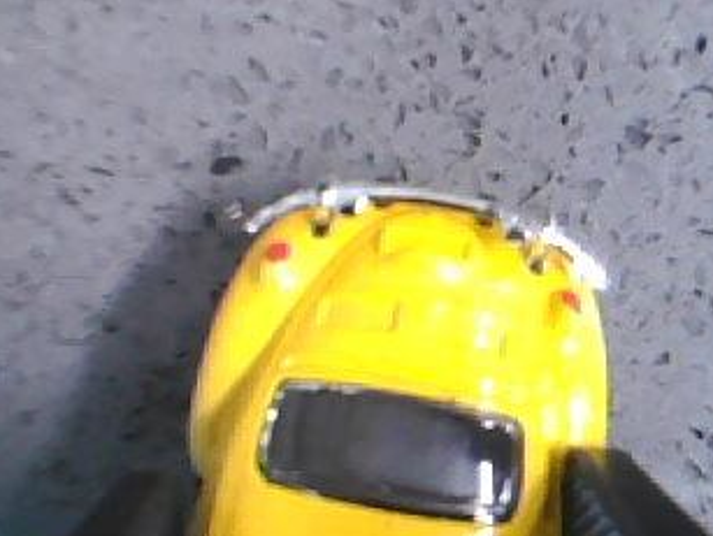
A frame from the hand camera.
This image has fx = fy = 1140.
**what is distance of the spot at (101,332) to the camera**
16.8 cm

**How far does the spot at (333,337) lie from the point of view of this shot?**
11.4 cm

**depth from camera for the spot at (530,154)**
15.2 cm

**Compute the depth of the spot at (82,251) in camera coordinates.**
16.6 cm

